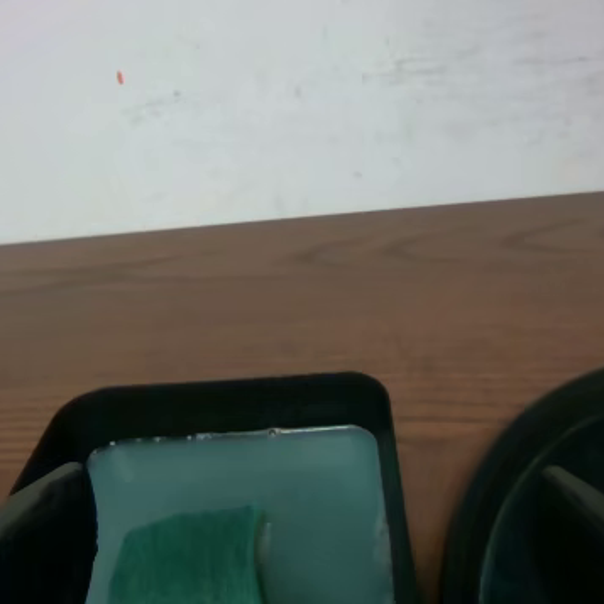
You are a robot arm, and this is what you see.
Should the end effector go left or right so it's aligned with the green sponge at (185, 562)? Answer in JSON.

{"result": "left"}

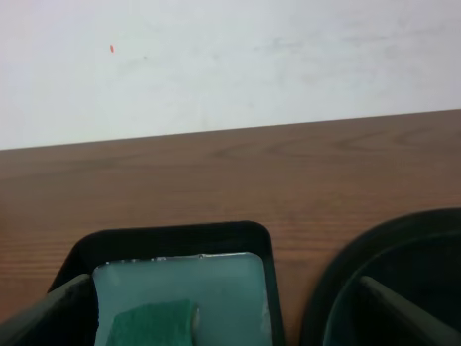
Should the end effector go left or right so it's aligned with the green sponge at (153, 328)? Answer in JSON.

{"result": "left"}

